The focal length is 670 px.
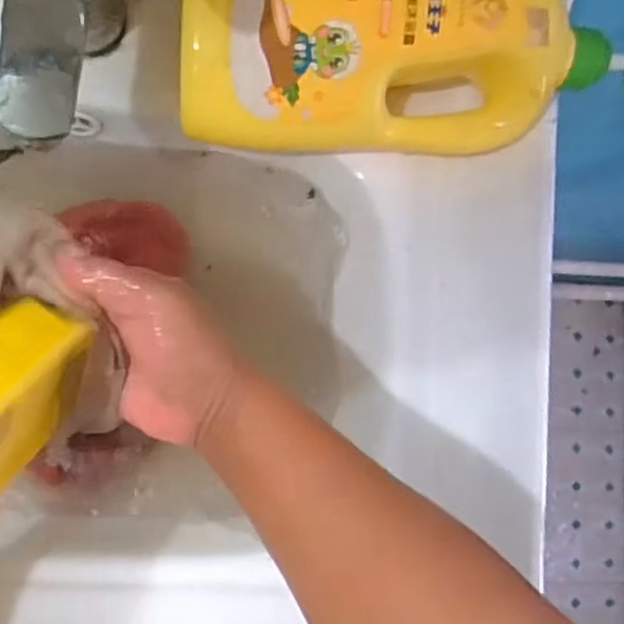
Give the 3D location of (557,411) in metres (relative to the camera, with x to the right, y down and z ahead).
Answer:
(0.465, 0.198, 1.362)

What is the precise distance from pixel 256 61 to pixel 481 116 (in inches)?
5.39

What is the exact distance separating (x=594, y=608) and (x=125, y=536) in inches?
46.58

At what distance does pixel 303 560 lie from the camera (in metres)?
0.301

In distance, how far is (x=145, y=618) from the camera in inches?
14.34

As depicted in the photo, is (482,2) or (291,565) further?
(482,2)

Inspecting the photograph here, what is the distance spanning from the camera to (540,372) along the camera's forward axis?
16.48 inches

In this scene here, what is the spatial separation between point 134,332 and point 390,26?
0.220 meters

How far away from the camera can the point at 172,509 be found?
1.409ft

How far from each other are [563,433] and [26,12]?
126.8 centimetres

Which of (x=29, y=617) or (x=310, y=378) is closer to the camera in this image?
(x=29, y=617)

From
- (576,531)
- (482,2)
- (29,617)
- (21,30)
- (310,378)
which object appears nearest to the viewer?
(21,30)

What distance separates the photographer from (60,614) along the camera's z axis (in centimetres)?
35.2

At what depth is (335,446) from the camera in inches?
12.21

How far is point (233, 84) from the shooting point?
38.1cm

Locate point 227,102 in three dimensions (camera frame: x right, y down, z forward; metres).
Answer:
(-0.049, -0.117, 0.385)

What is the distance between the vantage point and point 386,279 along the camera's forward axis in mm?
463

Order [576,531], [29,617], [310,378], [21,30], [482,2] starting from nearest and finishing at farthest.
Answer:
[21,30] → [29,617] → [482,2] → [310,378] → [576,531]

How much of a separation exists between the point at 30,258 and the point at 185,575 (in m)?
0.203

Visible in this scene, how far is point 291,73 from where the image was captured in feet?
1.263

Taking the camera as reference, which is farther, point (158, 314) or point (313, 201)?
point (313, 201)

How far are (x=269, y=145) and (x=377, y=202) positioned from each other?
0.101 meters

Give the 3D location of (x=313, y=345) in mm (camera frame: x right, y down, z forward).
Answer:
(-1, 24, 477)
